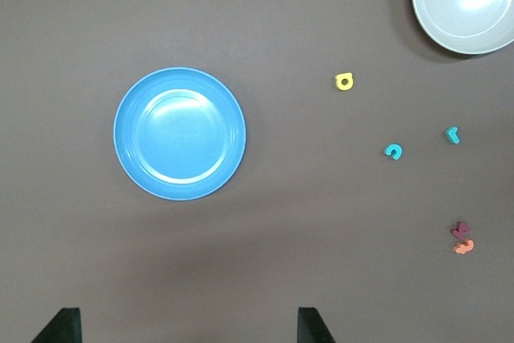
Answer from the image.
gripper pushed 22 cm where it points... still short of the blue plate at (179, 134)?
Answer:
yep
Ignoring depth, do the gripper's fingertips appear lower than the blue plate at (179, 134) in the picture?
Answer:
yep
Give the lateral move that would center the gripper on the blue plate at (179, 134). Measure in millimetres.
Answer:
42 mm left
